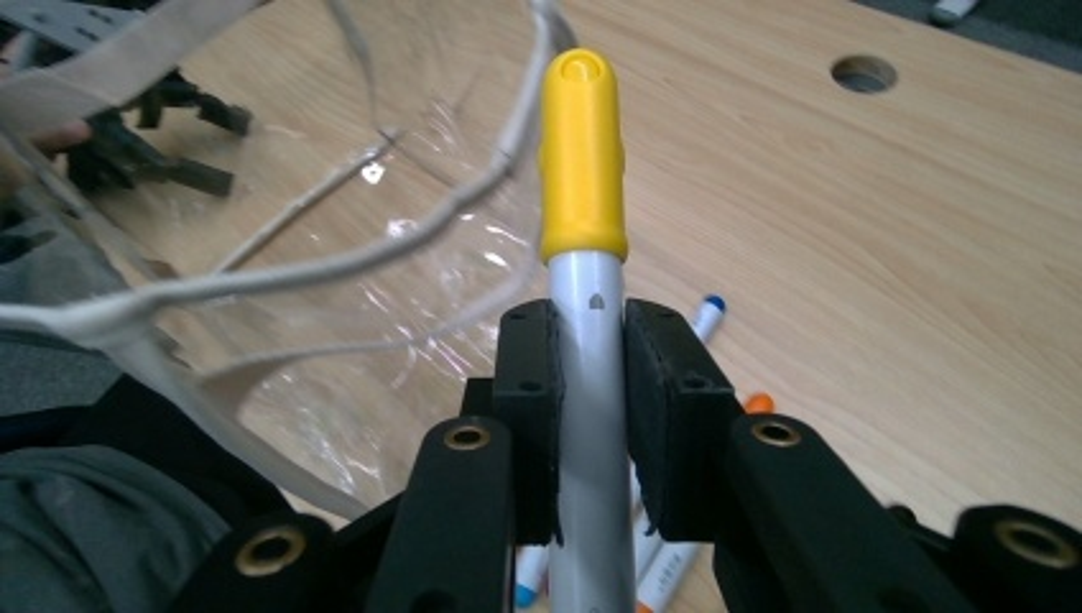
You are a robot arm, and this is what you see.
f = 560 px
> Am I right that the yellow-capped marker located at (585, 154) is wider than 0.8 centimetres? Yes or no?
Yes.
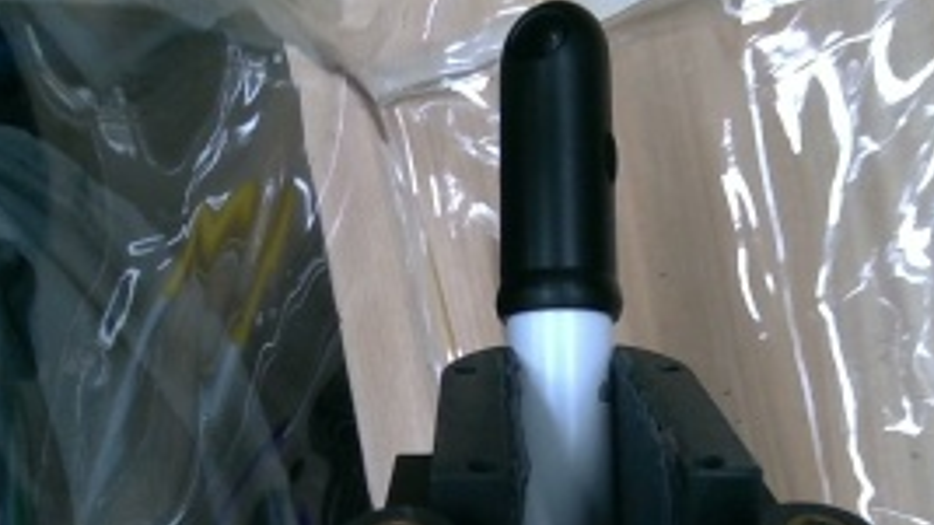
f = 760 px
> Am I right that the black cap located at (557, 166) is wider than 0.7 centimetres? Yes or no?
Yes.
